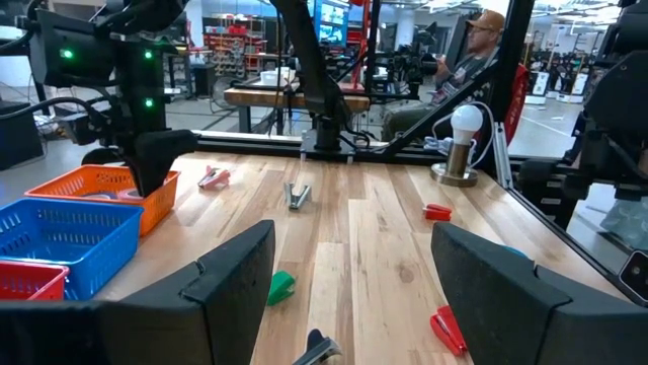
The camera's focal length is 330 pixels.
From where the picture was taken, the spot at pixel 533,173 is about 81 centimeters away.
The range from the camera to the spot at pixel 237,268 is 7 centimeters.
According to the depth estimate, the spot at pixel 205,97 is 410 centimeters from the camera.
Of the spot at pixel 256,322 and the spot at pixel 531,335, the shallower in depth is the spot at pixel 531,335.
